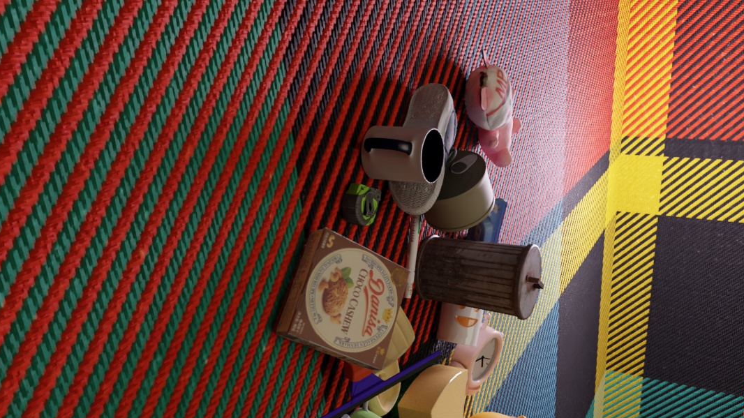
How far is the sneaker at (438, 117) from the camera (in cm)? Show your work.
Edge pixels: (442, 84), (405, 213)
Physical size across the line of sight ≈ 21.4 cm
Size in pixels = √((442 - 405)² + (213 - 84)²) = 134 px
Focal length ≈ 640 px
Depth = focal length · physical size / size in pixels = 640 · 21.4 / 134 = 102.2 cm
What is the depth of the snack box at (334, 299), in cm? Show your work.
Edge pixels: (365, 247), (326, 353)
Physical size across the line of sight ≈ 14.8 cm
Size in pixels = √((365 - 326)² + (353 - 247)²) = 113 px
Depth = focal length · physical size / size in pixels = 640 · 14.8 / 113 = 83.8 cm
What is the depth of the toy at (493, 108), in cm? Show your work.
Edge pixels: (483, 50), (510, 162)
Physical size across the line of sight ≈ 22.6 cm
Size in pixels = √((510 - 483)² + (162 - 50)²) = 115 px
Depth = focal length · physical size / size in pixels = 640 · 22.6 / 115 = 125.8 cm
